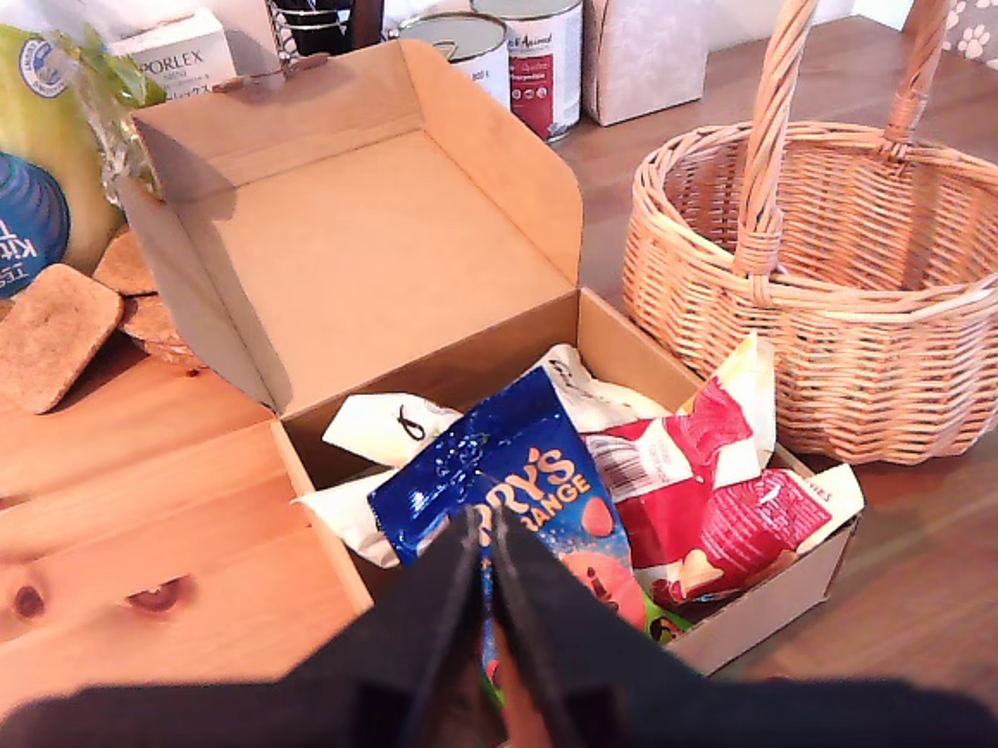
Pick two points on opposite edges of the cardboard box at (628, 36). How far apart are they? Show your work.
Physical size ≈ 10.1 cm
Edges: (583, 45), (705, 23)
Apparent size = √((705 − 583)² + (45 − 23)²) = 124 px
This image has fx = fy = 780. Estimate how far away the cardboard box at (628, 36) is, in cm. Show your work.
Depth = focal length × physical size / apparent size = 780 × 10.1 / 124 = 63.5 cm
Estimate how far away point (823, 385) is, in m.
0.346
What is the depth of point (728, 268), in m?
0.355
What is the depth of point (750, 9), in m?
0.704
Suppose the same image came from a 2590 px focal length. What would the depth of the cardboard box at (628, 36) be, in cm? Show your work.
Depth = focal length × physical size / apparent size = 2590 × 10.1 / 124 = 211.0 cm
